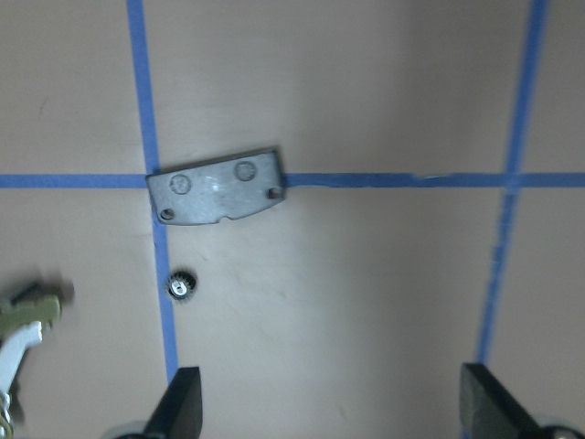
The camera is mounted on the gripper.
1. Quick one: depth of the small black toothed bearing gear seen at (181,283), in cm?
The camera is 30.7 cm from the small black toothed bearing gear seen at (181,283).
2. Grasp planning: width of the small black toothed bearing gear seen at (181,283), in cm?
About 2.0 cm, judging by the image.
